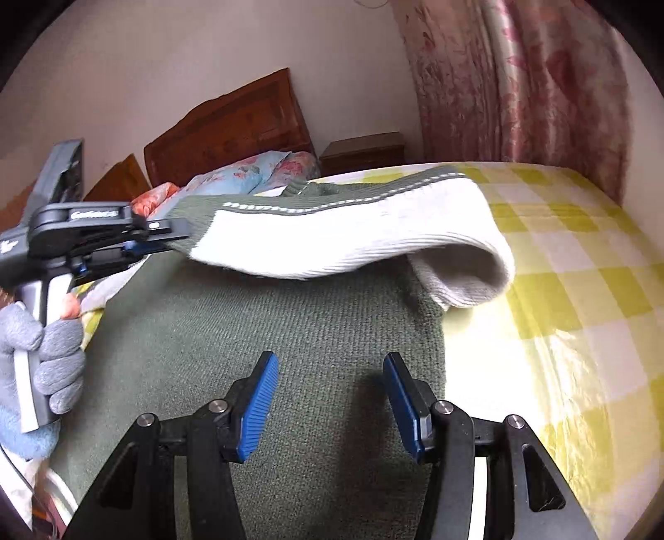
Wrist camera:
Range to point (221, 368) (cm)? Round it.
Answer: 16
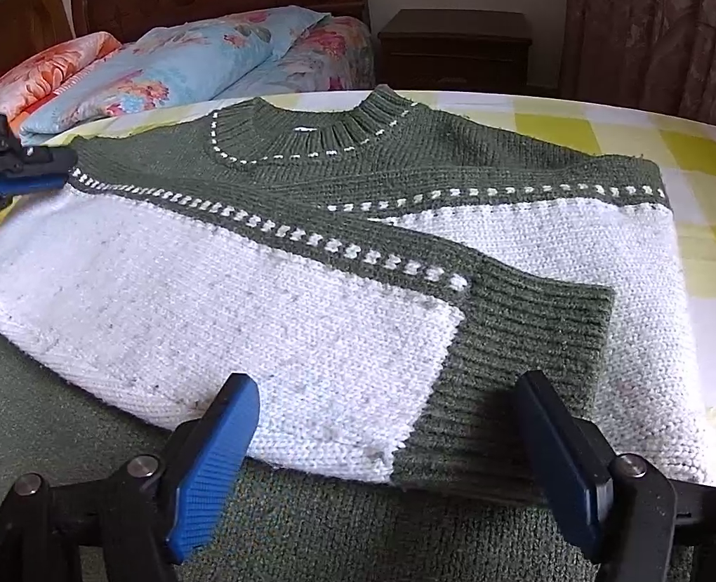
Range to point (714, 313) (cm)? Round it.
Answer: 14
